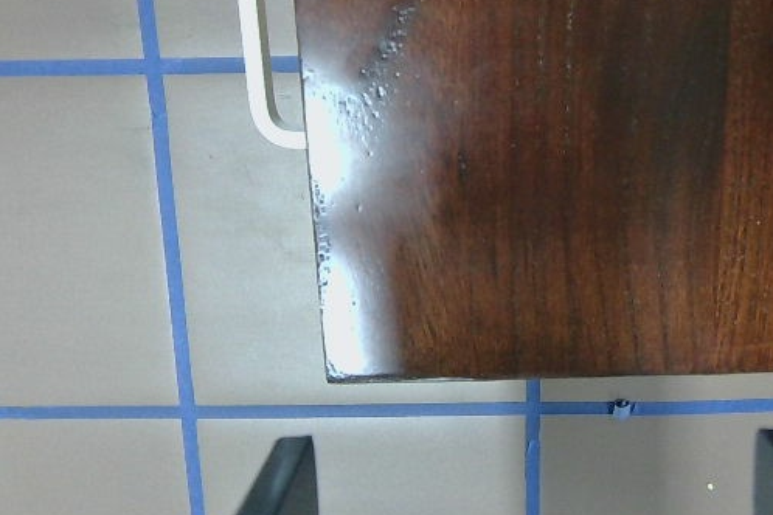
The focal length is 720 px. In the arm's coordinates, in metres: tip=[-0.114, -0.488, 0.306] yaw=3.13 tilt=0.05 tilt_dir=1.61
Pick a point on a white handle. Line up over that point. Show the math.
White handle: pixel (264, 114)
Where the gripper would land: (510, 302)
Gap right in the image: about -0.098 m
Gap up in the image: about 0.068 m
Image right, in the arm's axes = (cos(yaw), sin(yaw)) = (cos(3.13), sin(3.13)) = (-1.000, 0.012)
Image up, in the arm's axes = (-sin(yaw), cos(yaw)) = (-0.012, -1.000)
Move = gap right * image right + gap up * image up = -0.098 * (-1.000, 0.012) + 0.068 * (-0.012, -1.000) = (0.097, -0.069) m
New position = tip + move = (-0.114, -0.488) + (0.097, -0.069) = (-0.017, -0.557) m
Length of the move = sqrt(0.097^2 + (-0.069)^2) = 0.119 m
Lined up before moving (within 0.02 m)? 0.119 >= 0.02, so no
